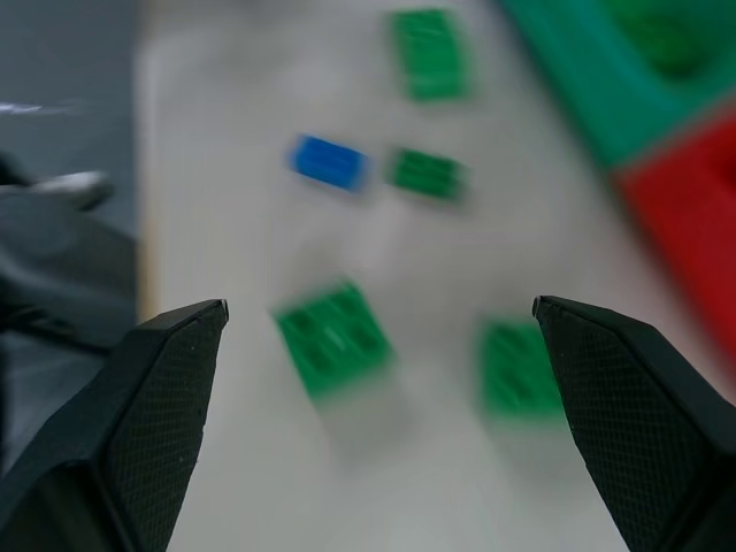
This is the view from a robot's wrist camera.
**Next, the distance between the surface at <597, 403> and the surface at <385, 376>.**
It's about 9.9 centimeters.

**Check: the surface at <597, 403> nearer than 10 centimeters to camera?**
Yes

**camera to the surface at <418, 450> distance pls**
The camera is 15.9 centimeters from the surface at <418, 450>.

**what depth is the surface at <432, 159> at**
Around 21.2 centimeters.

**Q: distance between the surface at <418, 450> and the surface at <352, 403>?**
The distance is about 2.8 centimeters.

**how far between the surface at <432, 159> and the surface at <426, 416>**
The distance is about 11.6 centimeters.

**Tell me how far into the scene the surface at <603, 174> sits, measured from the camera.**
The depth is 21.4 centimeters.

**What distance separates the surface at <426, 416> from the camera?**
The camera is 16.4 centimeters from the surface at <426, 416>.

